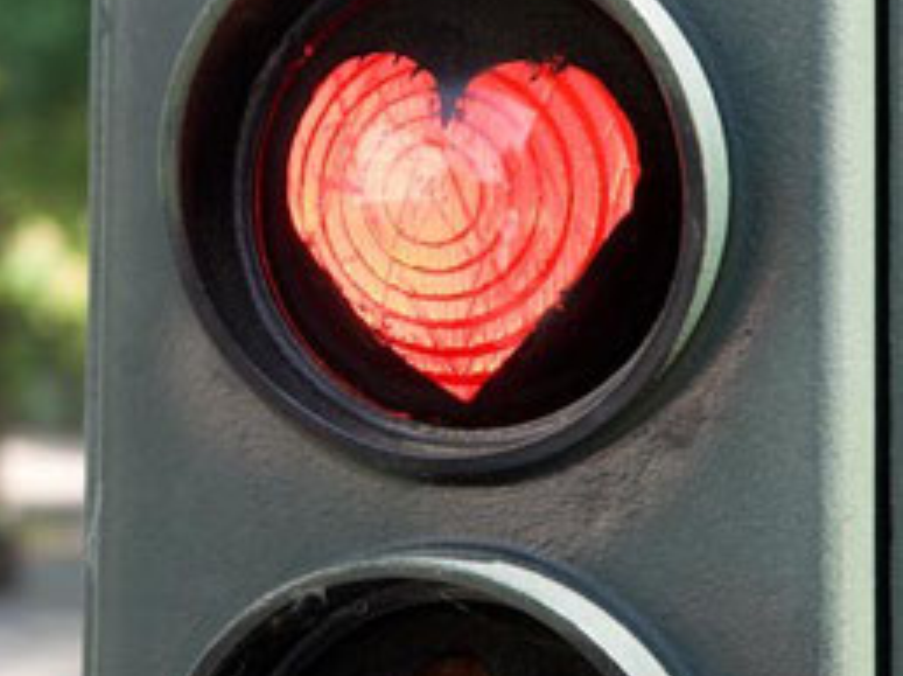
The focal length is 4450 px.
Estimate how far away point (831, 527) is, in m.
0.925
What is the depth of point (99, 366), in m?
1.006
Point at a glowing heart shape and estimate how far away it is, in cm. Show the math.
Position in the image: (460, 204)
Endpoints: (299, 236), (638, 166)
Apparent size = √((638 - 299)² + (236 - 166)²) = 346 px
True size ≈ 7.5 cm
Depth = focal length · true size / apparent size = 4450 · 7.5 / 346 = 96.5 cm
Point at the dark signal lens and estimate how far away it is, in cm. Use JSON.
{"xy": [463, 187], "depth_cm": 95.6}
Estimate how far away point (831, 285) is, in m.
0.932
